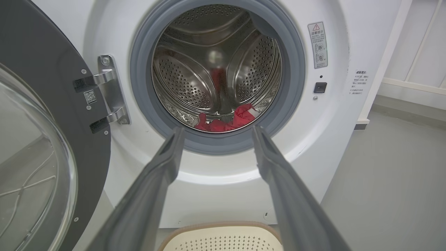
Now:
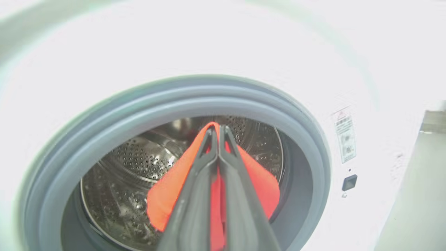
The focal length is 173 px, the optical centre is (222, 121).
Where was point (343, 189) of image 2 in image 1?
[315, 91]
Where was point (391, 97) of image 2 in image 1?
[352, 18]
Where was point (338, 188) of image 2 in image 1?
[310, 90]
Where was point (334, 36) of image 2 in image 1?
out of view
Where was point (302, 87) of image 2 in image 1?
[289, 0]
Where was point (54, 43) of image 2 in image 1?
out of view
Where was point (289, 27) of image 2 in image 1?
out of view
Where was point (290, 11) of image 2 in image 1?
out of view
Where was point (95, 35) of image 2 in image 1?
out of view
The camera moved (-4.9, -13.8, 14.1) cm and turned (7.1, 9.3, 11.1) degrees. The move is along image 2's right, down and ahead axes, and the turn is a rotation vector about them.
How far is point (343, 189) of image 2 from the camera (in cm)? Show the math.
Match in image 1: (315, 91)
Lens distortion: small
With the camera's turn undone = (315, 91) rotated by (-7.1, -9.3, -11.1) degrees = (276, 101)
Disparity in y = 101 - 189 = -88 px
Pixels from centre = 101 - 121 = -20 px
Depth = (focal length * move down - pixels from centre * move ahead) / disparity = (173 * (-13.8) - (-20) * 14.1) / (-88) = (-2387.4 - (-282)) / (-88) = -2105.4 / (-88) = 23.9 cm
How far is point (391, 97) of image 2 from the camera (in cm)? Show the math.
Match in image 1: (352, 18)
Lens distortion: too large to triangulate
Estimated depth ≈ 17.7 cm
